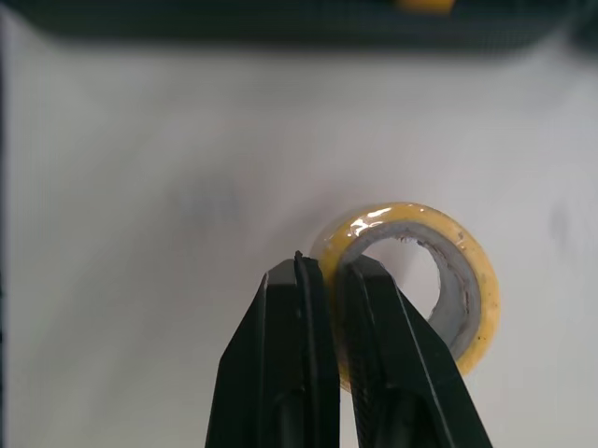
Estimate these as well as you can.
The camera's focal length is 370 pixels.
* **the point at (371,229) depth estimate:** 95 mm
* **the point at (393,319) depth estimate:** 67 mm
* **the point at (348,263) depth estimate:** 86 mm
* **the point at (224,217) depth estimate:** 126 mm
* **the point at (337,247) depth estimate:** 93 mm
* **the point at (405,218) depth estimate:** 97 mm
